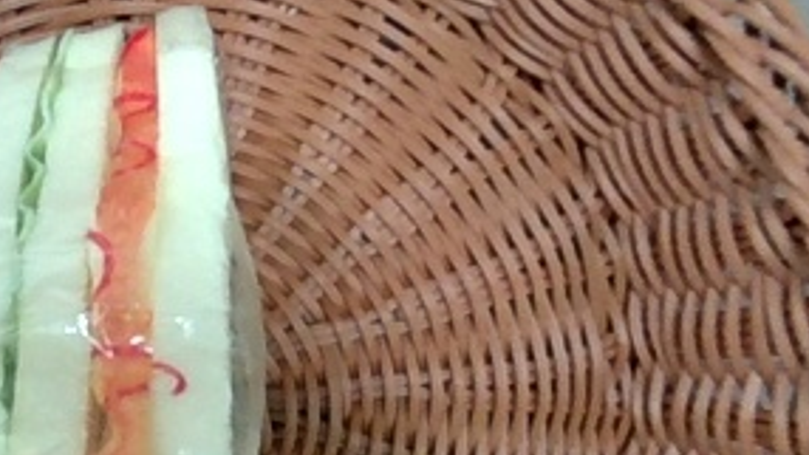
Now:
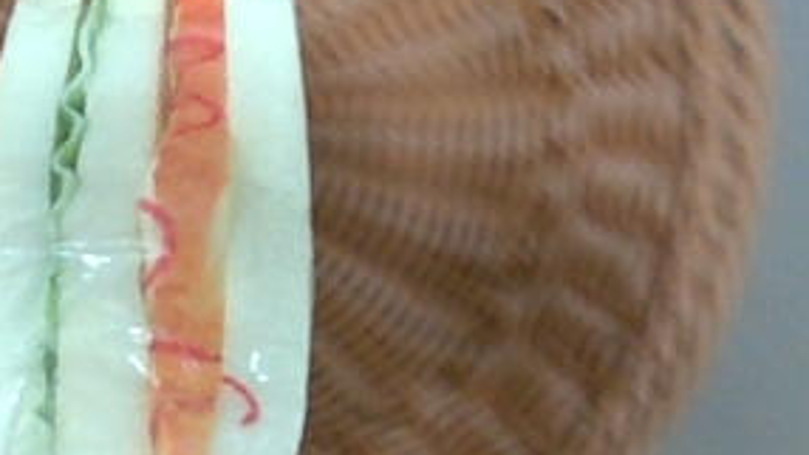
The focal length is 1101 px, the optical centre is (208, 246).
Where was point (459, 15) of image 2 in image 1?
[533, 332]
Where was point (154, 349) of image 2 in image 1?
moved
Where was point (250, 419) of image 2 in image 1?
moved
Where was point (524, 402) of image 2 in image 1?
out of view
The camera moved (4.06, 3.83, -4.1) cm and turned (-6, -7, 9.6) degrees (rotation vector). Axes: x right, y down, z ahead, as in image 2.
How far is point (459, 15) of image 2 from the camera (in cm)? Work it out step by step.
Same point in image 1: (533, 332)
Lens distortion: small
With the camera's turn undone = (533, 332) rotated by (6, 7, -9.6) degrees = (686, 149)
Parallax in x = 686 - 459 = 227 px
Pixels from centre = 686 - 208 = 478 px
Depth = (focal length * move right - pixels from centre * move ahead) / parallax = (1101 * 4.06 - 478 * (-4.1)) / 227 = (4470.06 - (-1959.8)) / 227 = 6429.86 / 227 = 28.3 cm
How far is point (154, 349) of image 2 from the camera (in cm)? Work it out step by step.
Same point in image 1: it moved, so can't triangulate
Estimated depth ≈ 14.2 cm
